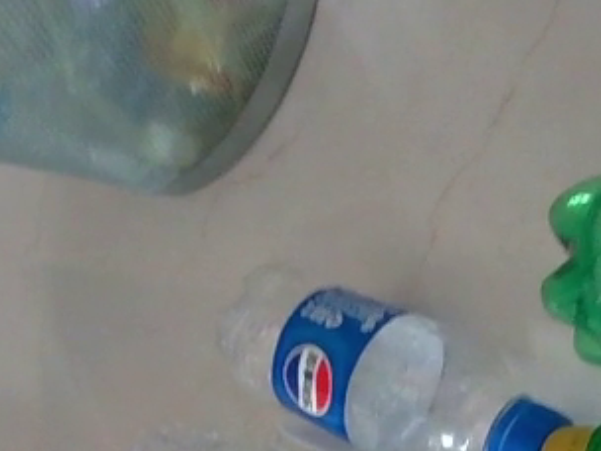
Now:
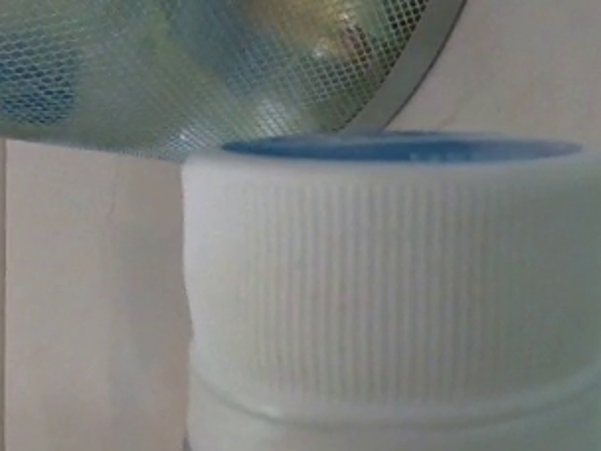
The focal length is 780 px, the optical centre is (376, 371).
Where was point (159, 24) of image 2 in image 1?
[68, 63]
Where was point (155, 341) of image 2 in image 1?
[76, 338]
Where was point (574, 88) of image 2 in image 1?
[378, 108]
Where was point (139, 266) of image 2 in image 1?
[63, 277]
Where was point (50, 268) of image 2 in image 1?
out of view
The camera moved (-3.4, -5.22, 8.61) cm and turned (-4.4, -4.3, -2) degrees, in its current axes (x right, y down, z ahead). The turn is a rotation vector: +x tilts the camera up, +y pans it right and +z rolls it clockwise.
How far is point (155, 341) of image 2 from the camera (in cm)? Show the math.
Match in image 1: (76, 338)
Lens distortion: small
Corrected for the turn = (76, 338) rotated by (4.4, 4.3, 2) degrees = (142, 270)
Shift in y = 270 - 341 = -71 px
Pixels from centre = 270 - 371 = -101 px
Depth = (focal length * move down - pixels from centre * move ahead) / shift = (780 * (-5.22) - (-101) * 8.61) / (-71) = (-4071.6 - (-869.61)) / (-71) = -3201.99 / (-71) = 45.1 cm
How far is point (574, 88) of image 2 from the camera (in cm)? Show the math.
Match in image 1: (378, 108)
Lens distortion: small
Corrected for the turn = (378, 108) rotated by (4.4, 4.3, 2) degrees = (448, 40)
Shift in x = 448 - 574 = -126 px
Pixels from centre = 448 - 376 = 72 px
Depth = (focal length * move right - pixels from centre * move ahead) / shift = (780 * (-3.4) - 72 * 8.61) / (-126) = (-2652 - 619.92) / (-126) = -3271.92 / (-126) = 26.0 cm
